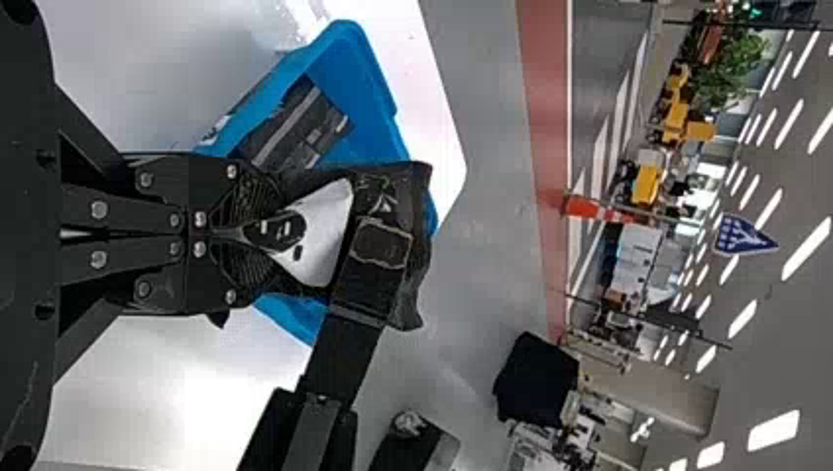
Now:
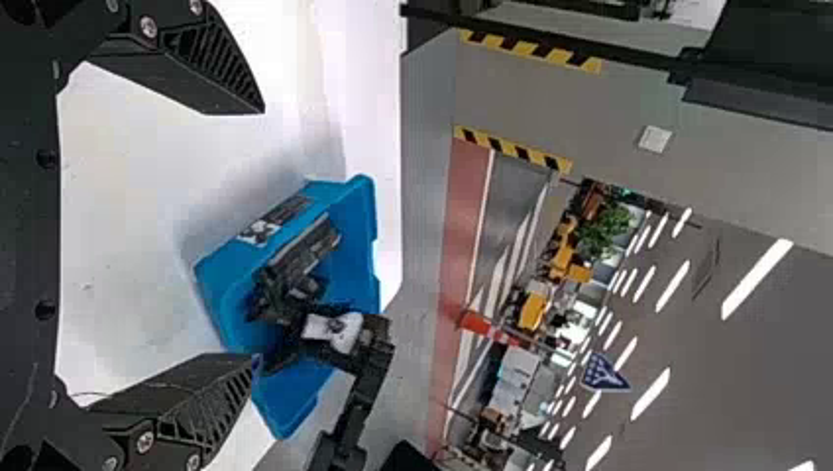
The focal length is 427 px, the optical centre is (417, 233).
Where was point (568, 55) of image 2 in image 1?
out of view
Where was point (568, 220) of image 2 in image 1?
[679, 71]
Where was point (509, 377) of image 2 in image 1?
[630, 256]
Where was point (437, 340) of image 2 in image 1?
[542, 231]
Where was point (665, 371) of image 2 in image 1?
[823, 222]
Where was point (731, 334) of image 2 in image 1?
out of view
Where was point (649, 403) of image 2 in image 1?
[805, 258]
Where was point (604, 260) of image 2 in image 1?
[729, 108]
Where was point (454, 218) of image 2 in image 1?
[537, 94]
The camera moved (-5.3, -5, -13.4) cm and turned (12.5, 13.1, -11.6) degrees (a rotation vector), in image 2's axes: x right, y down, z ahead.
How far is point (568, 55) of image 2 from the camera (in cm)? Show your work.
Same point in image 1: out of view, so can't triangulate
Estimated depth ≈ 218.4 cm
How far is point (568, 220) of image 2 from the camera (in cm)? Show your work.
Same point in image 1: (679, 71)
Lens distortion: small
With the camera's turn undone = (679, 71) rotated by (-12.5, -13.1, 11.6) degrees = (566, 220)
Shift in x = 566 − 568 = -2 px, too small to triangulate
Estimated depth ≈ 1067.6 cm
